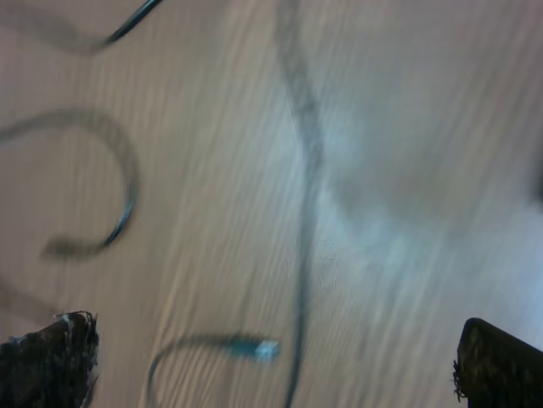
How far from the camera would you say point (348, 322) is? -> 26.0 centimetres.
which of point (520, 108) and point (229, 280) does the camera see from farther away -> Point (229, 280).
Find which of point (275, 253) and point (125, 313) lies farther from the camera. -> Point (125, 313).
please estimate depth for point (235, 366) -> 30.2 centimetres.
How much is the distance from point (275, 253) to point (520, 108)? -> 17.8 centimetres.
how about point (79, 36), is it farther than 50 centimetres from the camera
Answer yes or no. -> No.
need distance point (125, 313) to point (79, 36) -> 23.9 centimetres.
